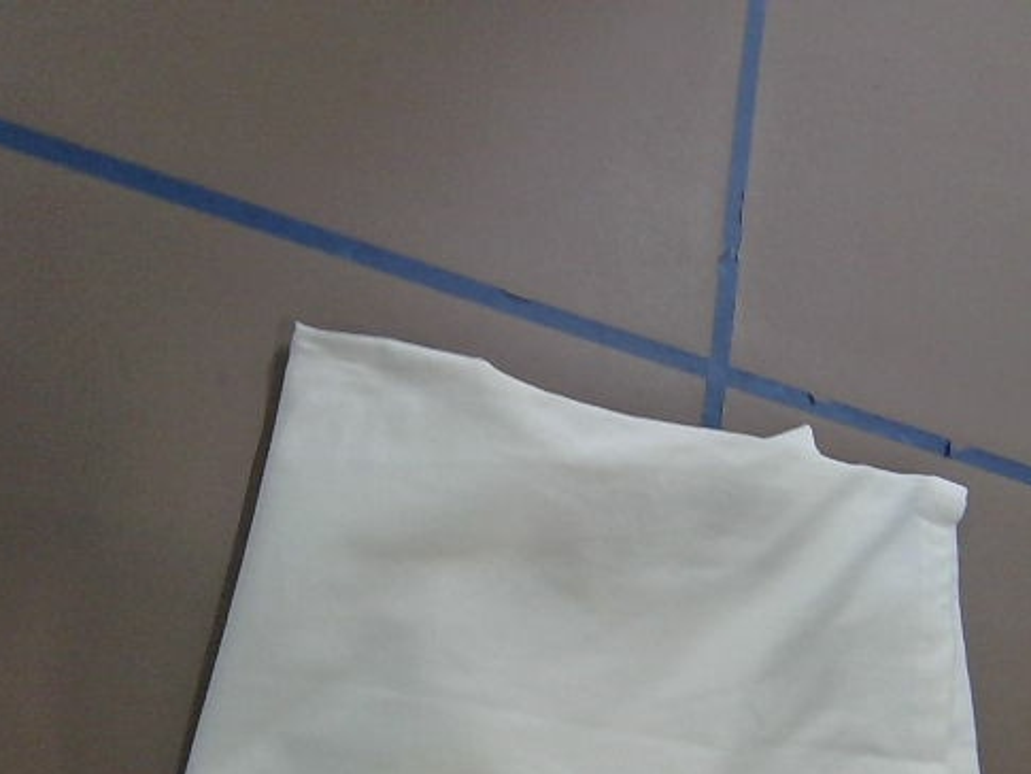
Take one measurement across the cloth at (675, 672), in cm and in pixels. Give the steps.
Actual span ≈ 29.9 cm
Edge pixels: (213, 672), (966, 672)
Apparent span = 966 - 213 = 753 px
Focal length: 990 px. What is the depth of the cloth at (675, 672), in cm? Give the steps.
Distance = focal length · actual span / apparent span = 990 · 29.9 / 753 = 39.3 cm
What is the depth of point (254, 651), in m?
0.328
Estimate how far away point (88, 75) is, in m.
0.372
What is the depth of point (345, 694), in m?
0.332
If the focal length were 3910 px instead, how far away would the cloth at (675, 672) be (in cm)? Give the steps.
Distance = focal length · actual span / apparent span = 3910 · 29.9 / 753 = 155.3 cm
